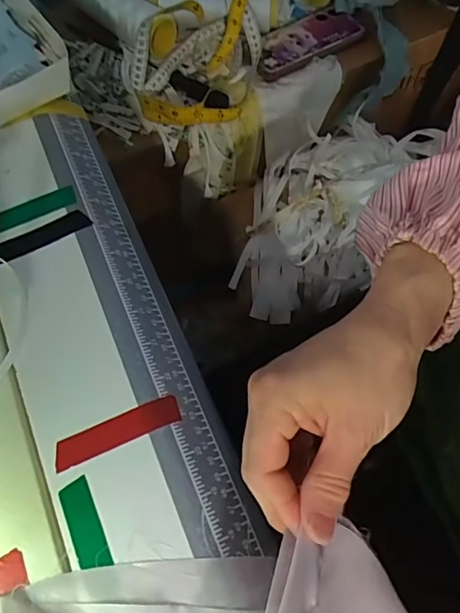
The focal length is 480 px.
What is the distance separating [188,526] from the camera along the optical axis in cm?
26.9

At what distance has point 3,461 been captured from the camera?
0.290 meters

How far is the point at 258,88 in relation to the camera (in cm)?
62.6

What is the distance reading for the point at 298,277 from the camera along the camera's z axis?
650 millimetres

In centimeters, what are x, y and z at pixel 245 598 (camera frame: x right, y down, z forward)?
(0.8, 15.4, 25.4)

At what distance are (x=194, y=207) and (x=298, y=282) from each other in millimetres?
209

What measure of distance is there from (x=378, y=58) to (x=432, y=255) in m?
0.501

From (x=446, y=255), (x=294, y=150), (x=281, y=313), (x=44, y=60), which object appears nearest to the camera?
(x=446, y=255)

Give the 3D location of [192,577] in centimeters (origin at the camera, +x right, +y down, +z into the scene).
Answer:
(-2.0, 14.4, 25.7)

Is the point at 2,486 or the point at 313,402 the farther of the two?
the point at 2,486

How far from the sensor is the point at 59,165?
380 mm

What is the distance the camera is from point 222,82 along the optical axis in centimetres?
62.9

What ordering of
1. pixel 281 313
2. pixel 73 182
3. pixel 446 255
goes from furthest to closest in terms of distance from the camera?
pixel 281 313
pixel 73 182
pixel 446 255

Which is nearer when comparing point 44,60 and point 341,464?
point 341,464

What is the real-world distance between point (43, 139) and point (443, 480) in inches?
16.76

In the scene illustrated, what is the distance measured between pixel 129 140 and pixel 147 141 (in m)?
0.023

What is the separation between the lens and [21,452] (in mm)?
291

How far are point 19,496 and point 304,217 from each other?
520mm

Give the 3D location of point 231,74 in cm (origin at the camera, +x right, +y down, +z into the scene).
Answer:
(0.2, -30.5, 63.3)

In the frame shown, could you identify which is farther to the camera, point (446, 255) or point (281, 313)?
point (281, 313)

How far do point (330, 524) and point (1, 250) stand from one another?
0.279m

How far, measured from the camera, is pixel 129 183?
27.29 inches

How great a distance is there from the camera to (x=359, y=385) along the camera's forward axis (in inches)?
8.71
